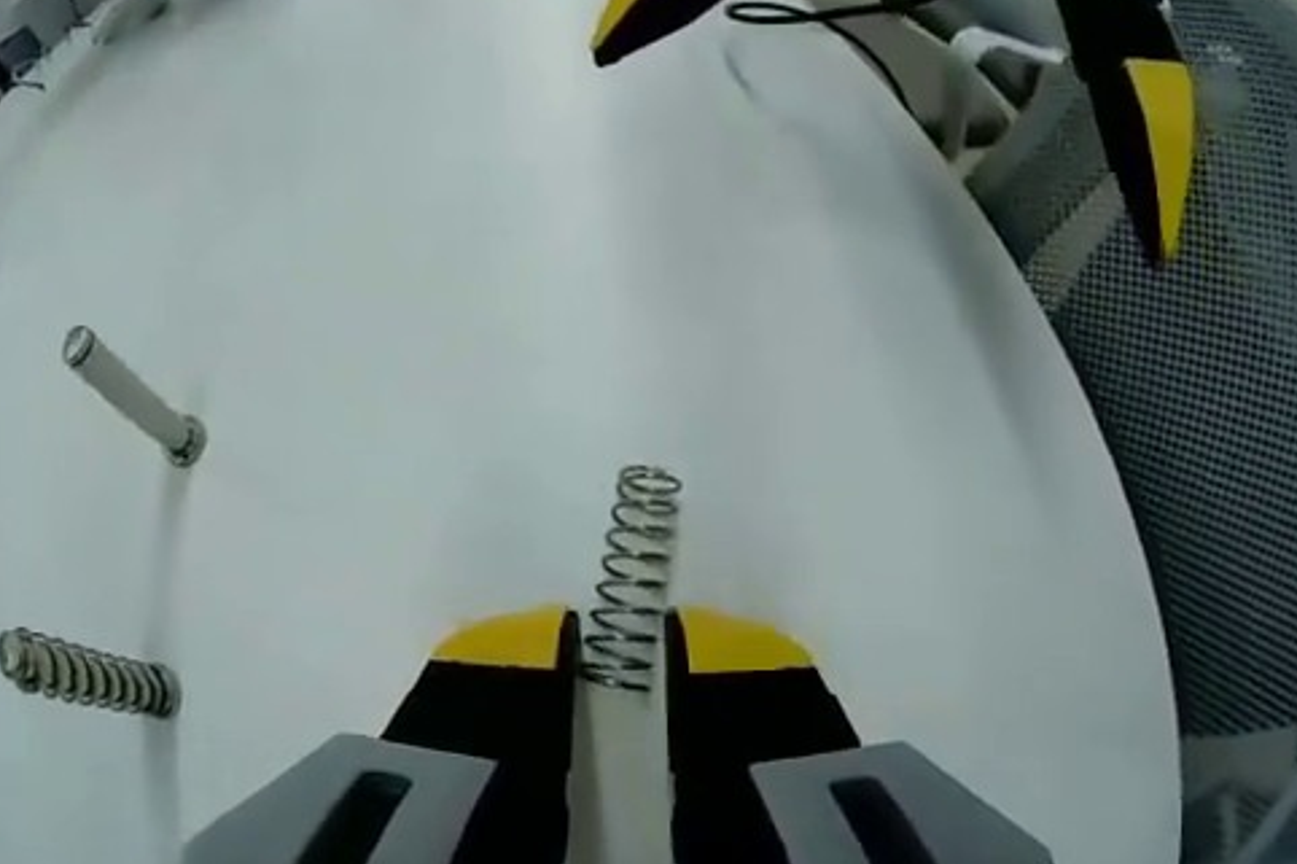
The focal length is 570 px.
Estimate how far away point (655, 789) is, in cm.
9.9
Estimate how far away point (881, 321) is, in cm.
17.2
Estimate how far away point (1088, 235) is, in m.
0.181
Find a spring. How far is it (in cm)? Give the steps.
Pixel: (641, 515)
Edges: (603, 571), (667, 584)
Size in pixels = √((667 - 603)² + (584 - 571)²) = 65 px
Physical size ≈ 1.5 cm
Depth = focal length × physical size / size in pixels = 570 × 1.5 / 65 = 13.2 cm
